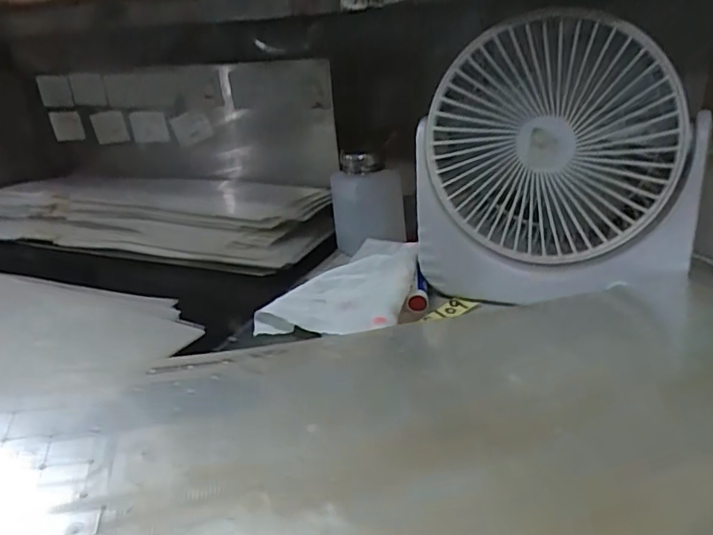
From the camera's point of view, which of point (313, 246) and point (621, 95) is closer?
point (621, 95)

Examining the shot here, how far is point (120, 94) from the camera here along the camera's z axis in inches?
27.37

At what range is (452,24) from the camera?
517mm

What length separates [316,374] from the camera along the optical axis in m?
0.292

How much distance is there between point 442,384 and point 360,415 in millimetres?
45

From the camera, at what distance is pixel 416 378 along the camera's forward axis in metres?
0.282

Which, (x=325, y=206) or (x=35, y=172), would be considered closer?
(x=325, y=206)

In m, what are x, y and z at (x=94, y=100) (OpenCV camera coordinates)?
(-0.331, -0.211, 0.726)

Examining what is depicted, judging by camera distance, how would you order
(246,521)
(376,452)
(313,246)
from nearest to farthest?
(246,521) < (376,452) < (313,246)

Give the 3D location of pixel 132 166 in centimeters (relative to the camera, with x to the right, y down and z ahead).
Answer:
(-30.4, -13.7, 78.0)

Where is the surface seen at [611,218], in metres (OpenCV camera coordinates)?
(0.188, -0.036, 0.418)

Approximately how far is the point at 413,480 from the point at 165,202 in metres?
0.478

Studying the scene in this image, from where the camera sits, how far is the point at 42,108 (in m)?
0.758

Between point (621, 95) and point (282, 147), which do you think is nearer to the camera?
point (621, 95)

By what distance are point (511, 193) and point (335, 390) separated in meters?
0.224

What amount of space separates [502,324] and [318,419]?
0.427 ft

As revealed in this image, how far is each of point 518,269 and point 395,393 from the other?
0.197 metres

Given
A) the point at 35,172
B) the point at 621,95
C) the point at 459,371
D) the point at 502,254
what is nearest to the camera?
the point at 459,371

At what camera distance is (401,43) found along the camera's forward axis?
0.517 metres

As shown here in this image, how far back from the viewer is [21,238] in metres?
0.657

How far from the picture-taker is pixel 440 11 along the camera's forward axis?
47.0 centimetres

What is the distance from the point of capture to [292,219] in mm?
564

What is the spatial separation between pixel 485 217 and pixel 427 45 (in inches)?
7.86
